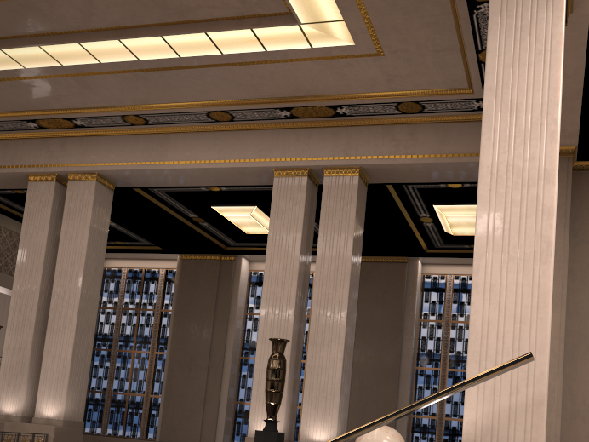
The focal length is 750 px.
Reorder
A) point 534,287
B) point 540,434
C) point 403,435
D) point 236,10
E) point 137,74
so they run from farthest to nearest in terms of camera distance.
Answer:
point 403,435, point 137,74, point 236,10, point 534,287, point 540,434

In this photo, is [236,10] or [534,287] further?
[236,10]

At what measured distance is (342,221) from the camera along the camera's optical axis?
47.2 ft

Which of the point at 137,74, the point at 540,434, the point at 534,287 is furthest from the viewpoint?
the point at 137,74

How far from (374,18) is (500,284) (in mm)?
6010

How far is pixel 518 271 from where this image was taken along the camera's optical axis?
21.9ft

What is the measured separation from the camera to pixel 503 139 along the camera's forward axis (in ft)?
23.3

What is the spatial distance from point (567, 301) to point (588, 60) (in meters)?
4.33

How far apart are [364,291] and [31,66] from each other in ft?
34.3

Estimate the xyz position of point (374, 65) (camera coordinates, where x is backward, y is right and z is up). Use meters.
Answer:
(-12.83, 1.32, 2.53)

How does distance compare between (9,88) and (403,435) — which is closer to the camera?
(9,88)

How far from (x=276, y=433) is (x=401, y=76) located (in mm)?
6350

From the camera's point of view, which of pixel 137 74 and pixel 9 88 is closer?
pixel 137 74

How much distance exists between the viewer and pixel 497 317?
661cm

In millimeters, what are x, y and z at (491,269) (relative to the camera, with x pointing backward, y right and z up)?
(-6762, 1790, -435)

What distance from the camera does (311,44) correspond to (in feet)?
40.8

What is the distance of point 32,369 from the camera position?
51.9ft

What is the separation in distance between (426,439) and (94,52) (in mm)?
12738

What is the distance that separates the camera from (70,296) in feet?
52.0

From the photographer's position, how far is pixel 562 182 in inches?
494

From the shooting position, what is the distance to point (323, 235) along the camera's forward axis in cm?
1442

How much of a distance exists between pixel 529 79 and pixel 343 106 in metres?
7.17

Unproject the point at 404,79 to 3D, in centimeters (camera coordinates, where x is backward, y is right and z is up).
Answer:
(-1318, 188, 237)
